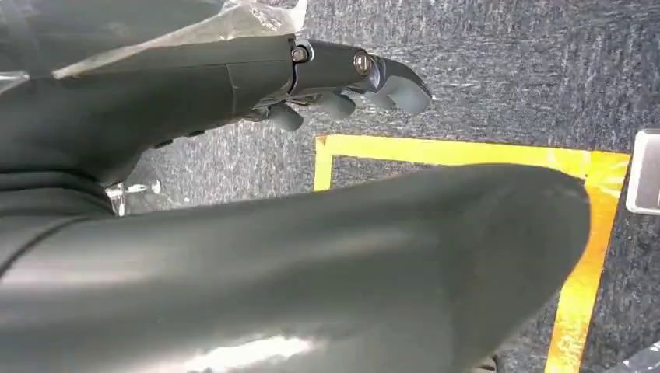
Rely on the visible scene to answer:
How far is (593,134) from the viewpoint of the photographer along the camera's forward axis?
0.463 m

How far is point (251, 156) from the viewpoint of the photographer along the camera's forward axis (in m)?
0.848

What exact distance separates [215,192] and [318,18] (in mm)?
541

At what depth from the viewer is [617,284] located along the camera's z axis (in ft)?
1.516

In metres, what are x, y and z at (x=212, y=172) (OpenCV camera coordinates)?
(-0.347, -0.043, 0.939)

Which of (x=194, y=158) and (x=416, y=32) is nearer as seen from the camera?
(x=416, y=32)

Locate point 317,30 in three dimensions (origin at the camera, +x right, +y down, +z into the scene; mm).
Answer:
(-39, -329, 691)

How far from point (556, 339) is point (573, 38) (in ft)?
1.466

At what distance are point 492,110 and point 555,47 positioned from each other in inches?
4.62

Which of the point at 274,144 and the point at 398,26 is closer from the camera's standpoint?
the point at 398,26

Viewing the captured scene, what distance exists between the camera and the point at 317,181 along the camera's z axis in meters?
0.745

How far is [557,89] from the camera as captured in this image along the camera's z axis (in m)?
0.480

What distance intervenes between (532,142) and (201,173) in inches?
32.79

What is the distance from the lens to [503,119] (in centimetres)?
52.5

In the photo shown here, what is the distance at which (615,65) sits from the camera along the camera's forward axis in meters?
0.443

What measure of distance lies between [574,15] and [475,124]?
0.192 meters

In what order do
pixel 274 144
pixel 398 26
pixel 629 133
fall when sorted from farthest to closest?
1. pixel 274 144
2. pixel 398 26
3. pixel 629 133

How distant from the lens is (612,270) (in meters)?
0.463

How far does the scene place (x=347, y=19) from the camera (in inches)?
25.69

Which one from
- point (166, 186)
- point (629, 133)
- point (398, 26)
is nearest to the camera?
point (629, 133)

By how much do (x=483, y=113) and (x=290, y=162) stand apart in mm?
427

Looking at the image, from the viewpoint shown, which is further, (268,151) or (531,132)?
(268,151)

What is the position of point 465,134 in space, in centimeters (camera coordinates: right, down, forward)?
(21.7, -9.0, 56.0)
